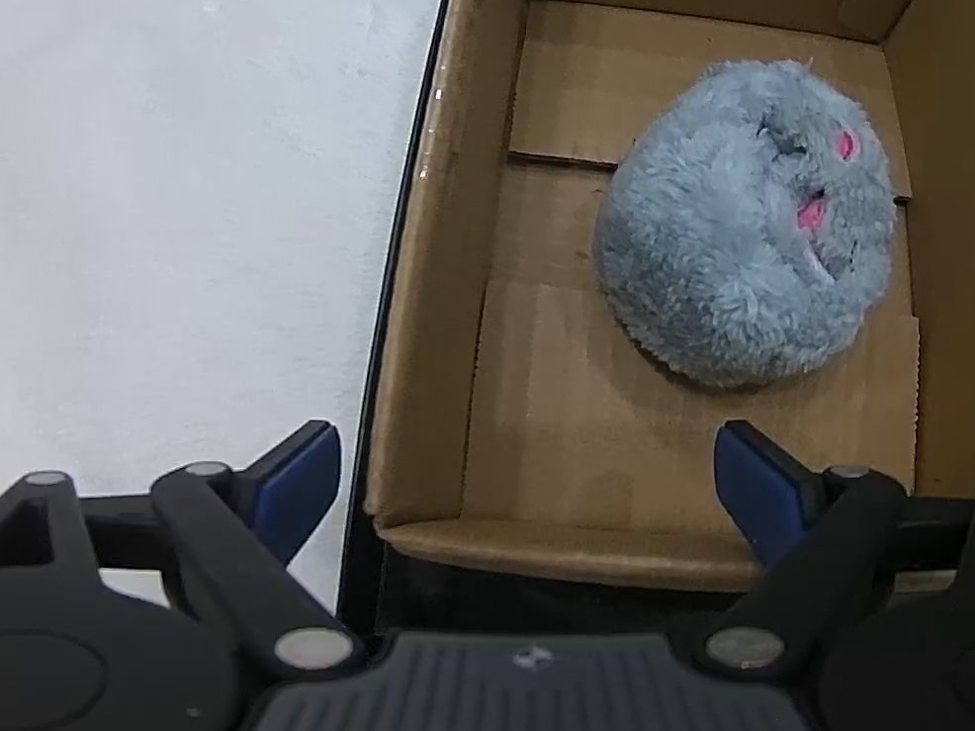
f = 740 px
from the camera's view, the white fleecy cover at pixel x=95, y=73 is, relative to the grey furry plush, on the left.
Pushing the white fleecy cover at pixel x=95, y=73 to the grey furry plush moves it, in depth from the camera, closer
Toward the grey furry plush, the white fleecy cover at pixel x=95, y=73 must move in the image in this vertical direction: down.
